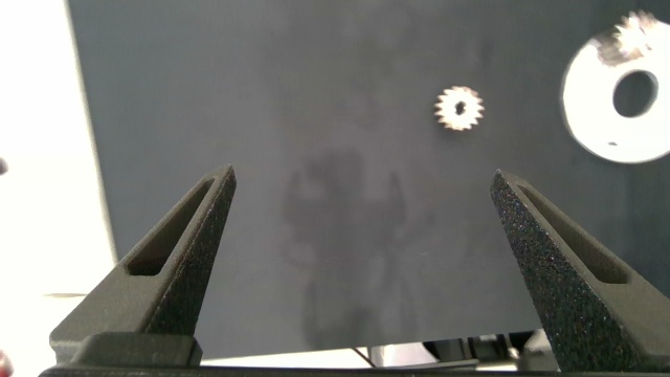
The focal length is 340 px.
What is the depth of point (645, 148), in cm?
36.0
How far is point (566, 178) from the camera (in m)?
0.37
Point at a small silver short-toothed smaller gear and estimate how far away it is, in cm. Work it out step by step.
Position in the image: (459, 104)
Endpoints: (435, 105), (480, 110)
Apparent size = √((480 − 435)² + (110 − 105)²) = 45 px
Physical size ≈ 4.4 cm
Distance = focal length × physical size / apparent size = 340 × 4.4 / 45 = 33.2 cm
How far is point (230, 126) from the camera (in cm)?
37.2
